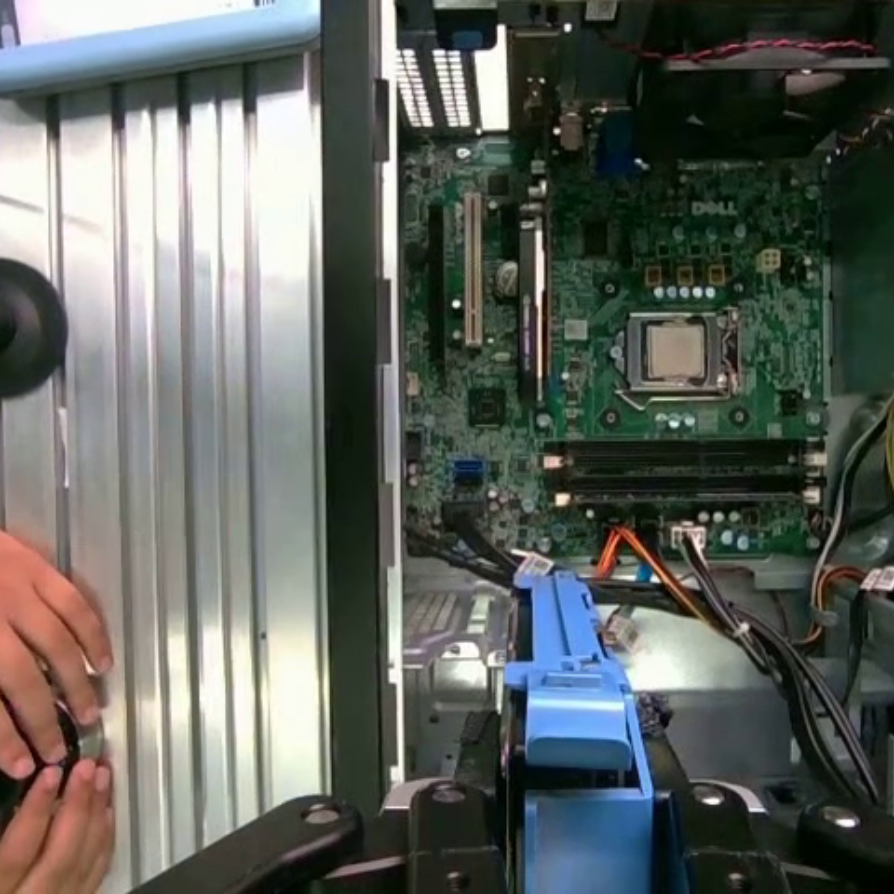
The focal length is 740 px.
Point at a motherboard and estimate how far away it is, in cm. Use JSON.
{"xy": [617, 334], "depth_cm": 42.5}
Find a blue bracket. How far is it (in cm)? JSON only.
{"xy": [587, 837], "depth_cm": 11.8}
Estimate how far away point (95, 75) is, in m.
0.417
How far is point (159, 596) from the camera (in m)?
0.448
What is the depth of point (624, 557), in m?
0.402
